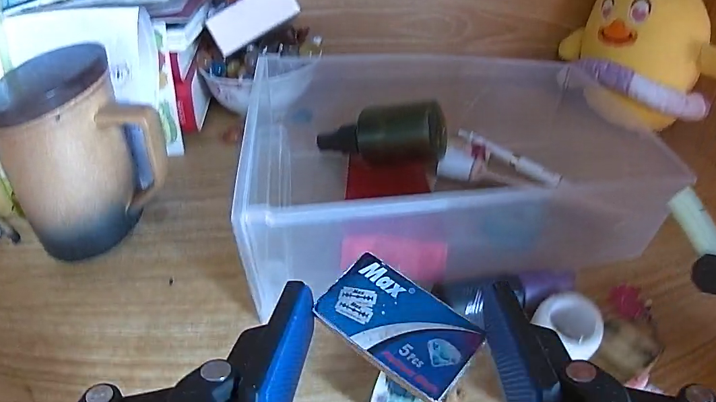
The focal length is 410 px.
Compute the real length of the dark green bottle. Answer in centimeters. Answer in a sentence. In real life, the dark green bottle is about 9.5 cm long.
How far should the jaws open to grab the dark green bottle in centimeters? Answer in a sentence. Width-wise, the dark green bottle comes in at 3.9 cm.
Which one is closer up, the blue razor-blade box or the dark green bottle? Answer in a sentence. Of the blue razor-blade box and the dark green bottle, the camera is closer to the blue razor-blade box.
